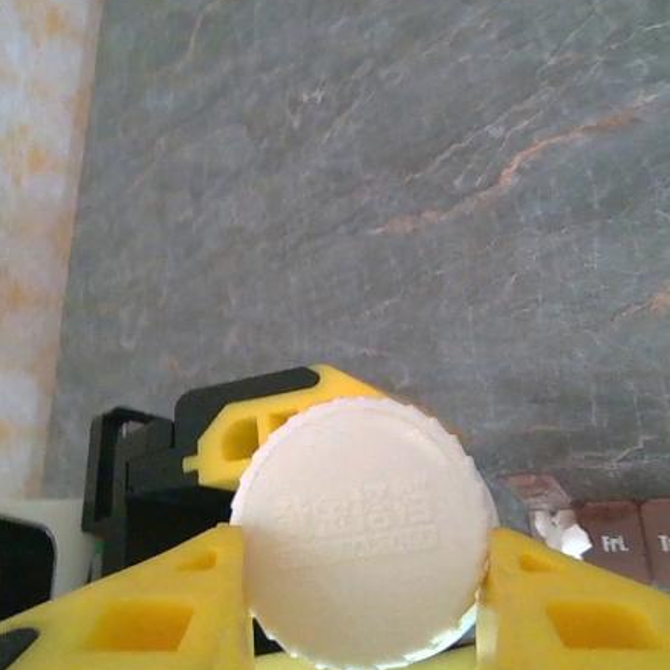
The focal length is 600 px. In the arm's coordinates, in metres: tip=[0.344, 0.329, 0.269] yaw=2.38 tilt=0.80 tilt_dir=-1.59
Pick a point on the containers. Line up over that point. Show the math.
Containers: at (655, 540)
Spot straight below the gripper: (372, 565)
Error right in the image ≈ 0.002 m
Error up in the image ≈ -0.038 m (measured parallel to the ground, though from here the point appears above the landing spot)
Image right, in the arm's axes = (cos(yaw), sin(yaw)) = (cos(2.38), sin(2.38)) = (-0.724, 0.690)
Image up, in the arm's axes = (-sin(yaw), cos(yaw)) = (-0.690, -0.724)
Move = error right × image right + error up × image up = 0.002 × (-0.724, 0.690) + (-0.038) × (-0.690, -0.724) = (0.025, 0.029) m
New position = tip + move = (0.344, 0.329) + (0.025, 0.029) = (0.369, 0.358) m
Length of the move = √(0.025² + 0.029²) = 0.038 m
Lined up to begin with (within 0.02 m)? 0.038 ≥ 0.02, so no
